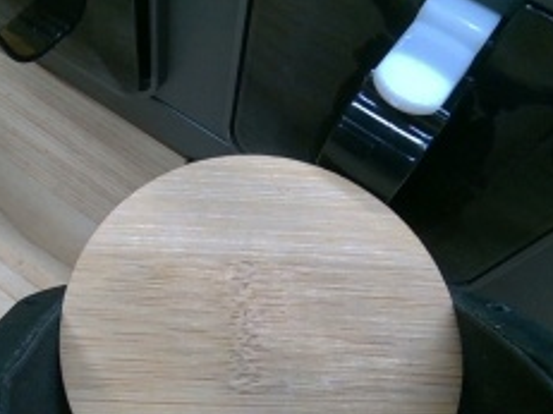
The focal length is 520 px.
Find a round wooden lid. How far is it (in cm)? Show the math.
Location: (262, 350)
Opposite edges: (63, 352), (458, 352)
Apparent size = 458 − 63 = 395 px
Actual size ≈ 6.4 cm
Distance from the camera = focal length × actual size ÷ apparent size = 520 × 6.4 ÷ 395 = 8.4 cm
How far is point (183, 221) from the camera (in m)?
0.085
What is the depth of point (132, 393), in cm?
8.2
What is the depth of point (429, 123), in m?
0.088
